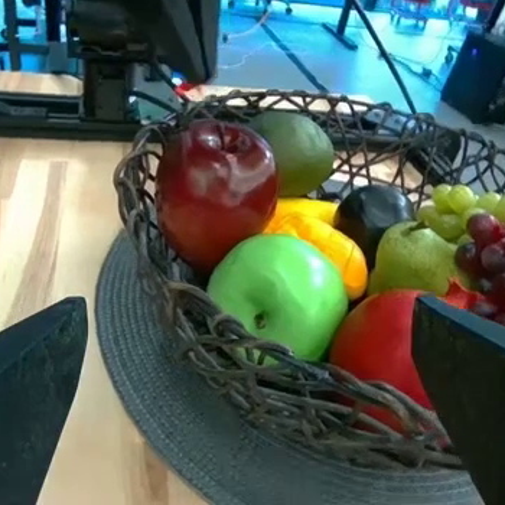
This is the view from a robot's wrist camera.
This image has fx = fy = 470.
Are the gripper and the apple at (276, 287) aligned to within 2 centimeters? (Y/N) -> N
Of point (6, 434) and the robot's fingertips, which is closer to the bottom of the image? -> point (6, 434)
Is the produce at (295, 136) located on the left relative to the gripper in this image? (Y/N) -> N
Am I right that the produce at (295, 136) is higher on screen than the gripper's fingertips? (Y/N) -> Y
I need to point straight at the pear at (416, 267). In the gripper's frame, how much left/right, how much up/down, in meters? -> 0.103 meters right, 0.050 meters down
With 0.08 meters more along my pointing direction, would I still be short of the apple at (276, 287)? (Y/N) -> Y
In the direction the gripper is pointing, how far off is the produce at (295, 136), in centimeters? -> about 26.0 centimeters
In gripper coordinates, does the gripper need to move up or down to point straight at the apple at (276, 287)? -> down
